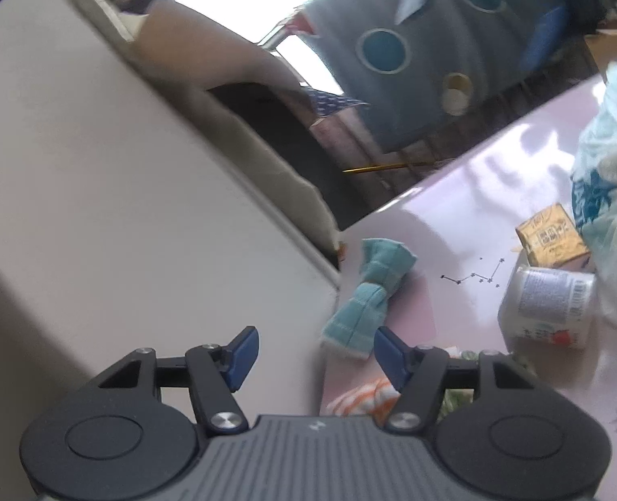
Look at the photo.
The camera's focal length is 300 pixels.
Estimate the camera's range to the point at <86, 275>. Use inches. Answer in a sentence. The scene depth at the point at <86, 275> is 7.6 in.
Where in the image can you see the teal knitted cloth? <368, 296>
